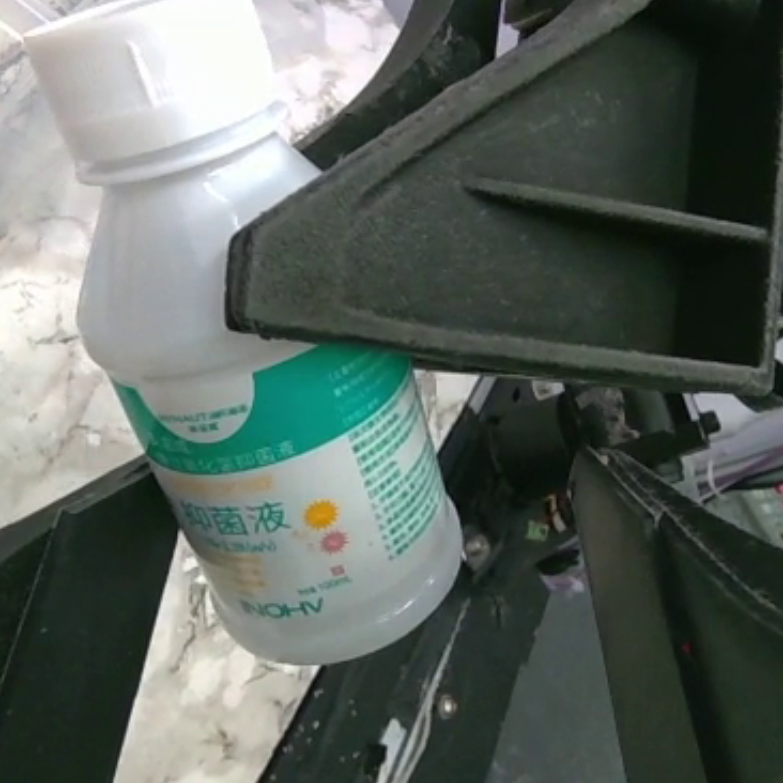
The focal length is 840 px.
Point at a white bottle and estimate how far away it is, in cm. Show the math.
Location: (292, 458)
Endpoints: (96, 9), (376, 648)
Size in pixels = √((376 - 96)² + (648 - 9)²) = 698 px
True size ≈ 9.5 cm
Depth = focal length × true size / size in pixels = 840 × 9.5 / 698 = 11.4 cm
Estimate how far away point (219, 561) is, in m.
0.123
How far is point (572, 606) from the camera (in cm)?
58.5
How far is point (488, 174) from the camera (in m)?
0.112
